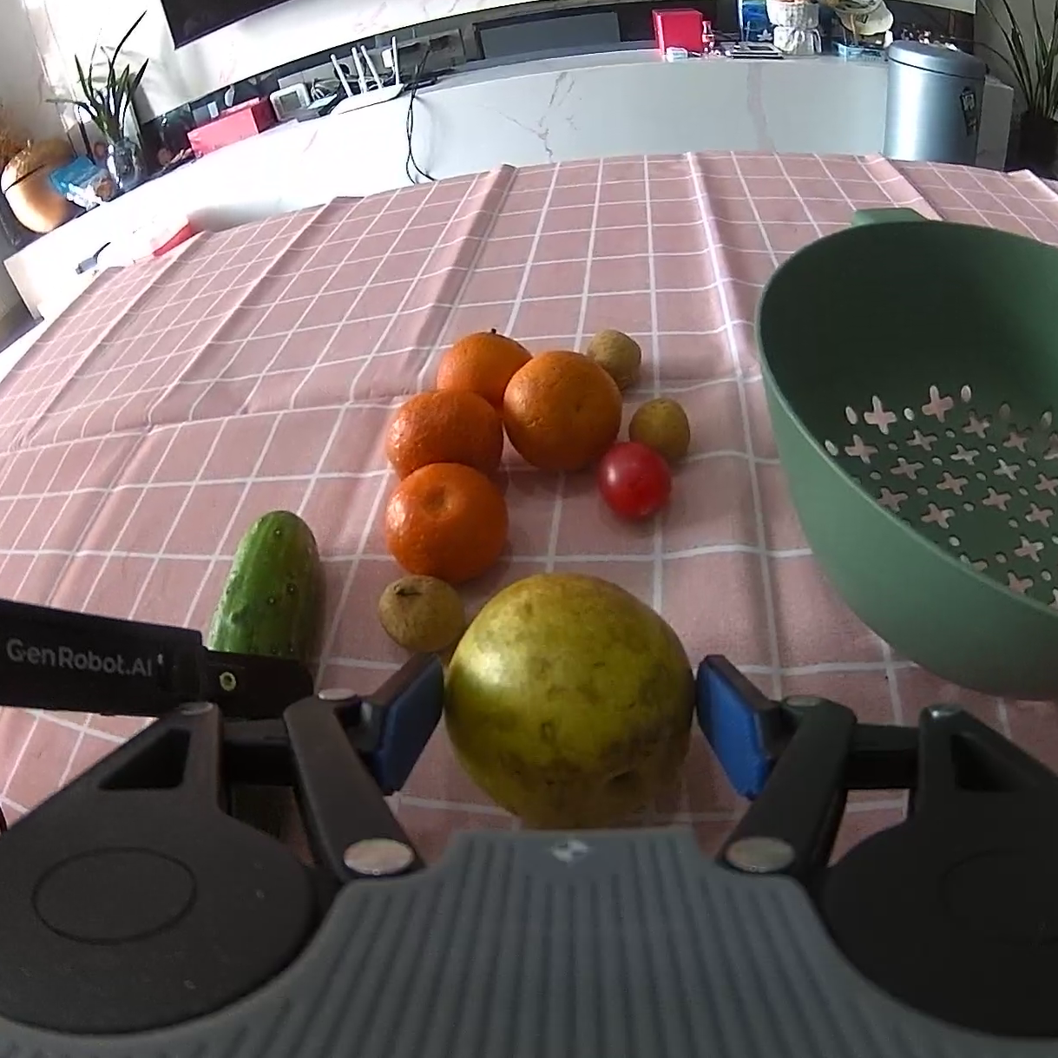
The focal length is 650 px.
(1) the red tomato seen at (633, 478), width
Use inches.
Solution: It's about 1.1in across.
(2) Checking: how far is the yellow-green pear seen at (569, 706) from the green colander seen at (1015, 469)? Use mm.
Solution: I'd say 233mm.
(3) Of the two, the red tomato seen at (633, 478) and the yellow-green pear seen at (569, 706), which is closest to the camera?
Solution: Pretty sure it's the yellow-green pear.
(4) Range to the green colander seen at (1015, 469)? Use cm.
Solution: That's 23.3cm.
